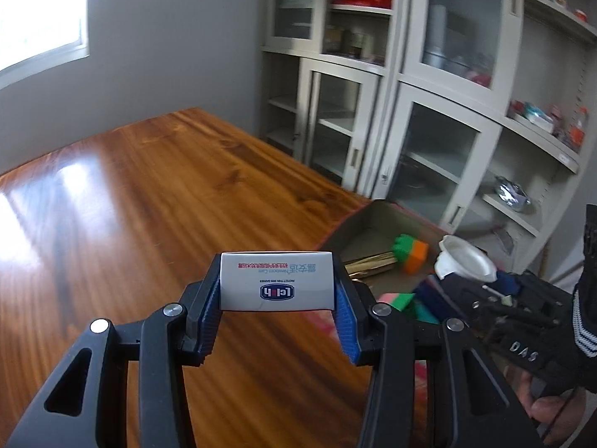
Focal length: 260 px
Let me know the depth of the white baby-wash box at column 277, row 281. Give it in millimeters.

~102 millimeters

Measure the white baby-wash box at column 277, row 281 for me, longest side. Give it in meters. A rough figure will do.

~0.05 meters

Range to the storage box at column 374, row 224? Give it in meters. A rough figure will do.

~0.35 meters

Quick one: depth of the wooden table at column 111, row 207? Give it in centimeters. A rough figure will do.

~36 centimeters

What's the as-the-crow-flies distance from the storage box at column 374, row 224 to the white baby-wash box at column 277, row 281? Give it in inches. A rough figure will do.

~11 inches

